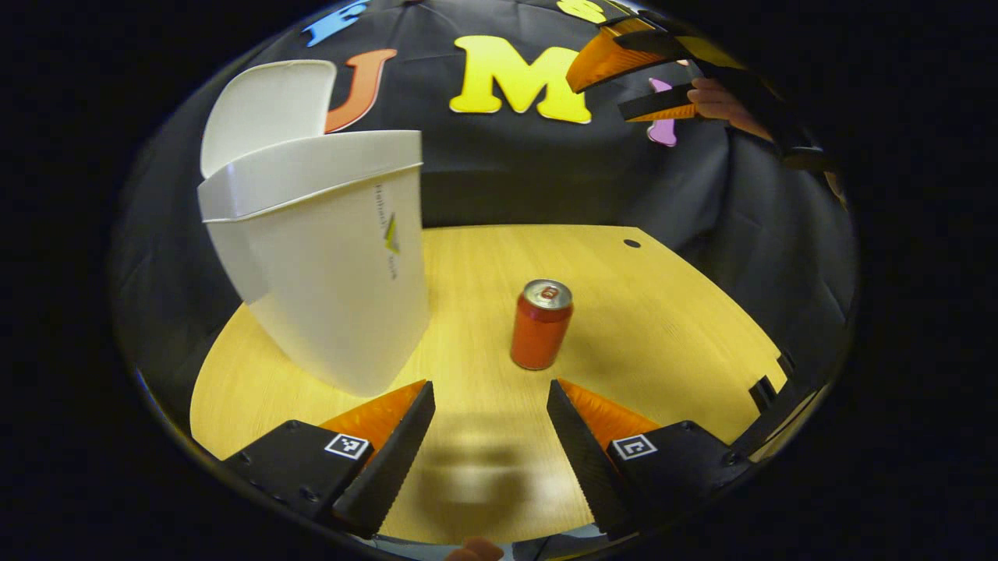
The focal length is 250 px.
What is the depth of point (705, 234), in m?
0.636
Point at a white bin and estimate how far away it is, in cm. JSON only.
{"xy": [327, 257], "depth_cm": 14.1}
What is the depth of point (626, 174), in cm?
56.3
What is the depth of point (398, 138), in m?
0.165
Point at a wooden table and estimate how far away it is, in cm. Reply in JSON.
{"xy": [670, 327], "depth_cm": 35.7}
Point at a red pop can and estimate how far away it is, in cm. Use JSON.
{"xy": [541, 325], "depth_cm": 23.9}
